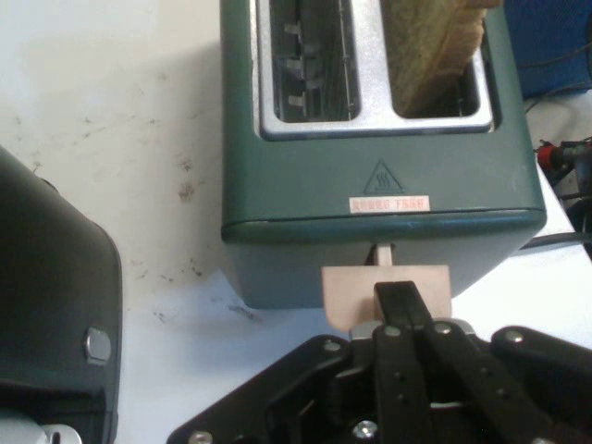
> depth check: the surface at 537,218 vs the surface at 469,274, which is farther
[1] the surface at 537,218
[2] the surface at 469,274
2
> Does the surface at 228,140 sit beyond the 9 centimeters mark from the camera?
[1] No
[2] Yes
2
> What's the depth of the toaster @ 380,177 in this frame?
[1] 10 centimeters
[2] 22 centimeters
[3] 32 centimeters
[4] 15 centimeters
2
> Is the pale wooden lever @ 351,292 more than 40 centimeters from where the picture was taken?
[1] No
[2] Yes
1
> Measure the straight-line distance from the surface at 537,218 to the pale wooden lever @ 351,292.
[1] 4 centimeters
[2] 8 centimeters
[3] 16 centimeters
2
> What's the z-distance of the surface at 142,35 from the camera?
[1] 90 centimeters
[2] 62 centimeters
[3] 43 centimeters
3
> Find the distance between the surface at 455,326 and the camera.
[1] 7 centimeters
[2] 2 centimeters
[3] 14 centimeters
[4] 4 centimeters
3
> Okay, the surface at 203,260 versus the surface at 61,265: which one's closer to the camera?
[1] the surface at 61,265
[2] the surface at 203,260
1
